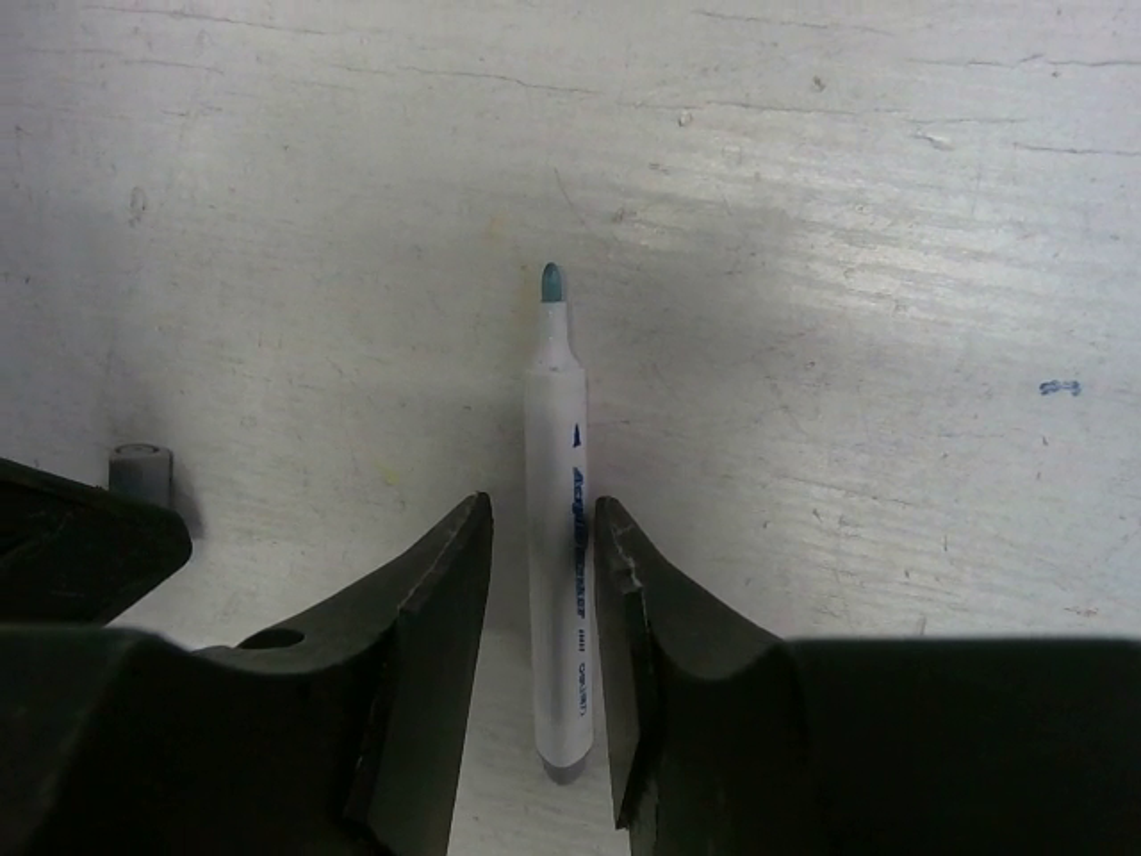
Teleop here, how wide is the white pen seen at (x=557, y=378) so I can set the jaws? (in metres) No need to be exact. Around 0.01 metres across.
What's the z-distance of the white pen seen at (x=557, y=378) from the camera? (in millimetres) 137 millimetres from the camera.
